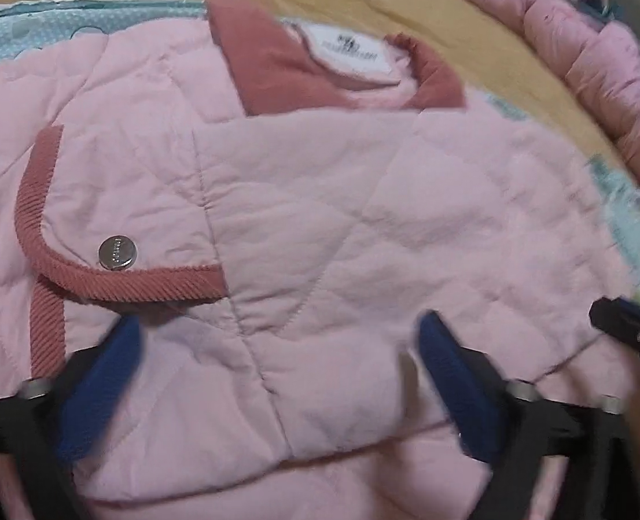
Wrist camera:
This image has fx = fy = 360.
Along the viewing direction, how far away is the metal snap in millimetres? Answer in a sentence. In this image, the depth of the metal snap is roughly 111 millimeters.
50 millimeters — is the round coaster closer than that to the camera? I can't spot any round coaster.
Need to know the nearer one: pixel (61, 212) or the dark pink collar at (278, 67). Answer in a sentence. Of pixel (61, 212) and the dark pink collar at (278, 67), the camera is closer to pixel (61, 212).
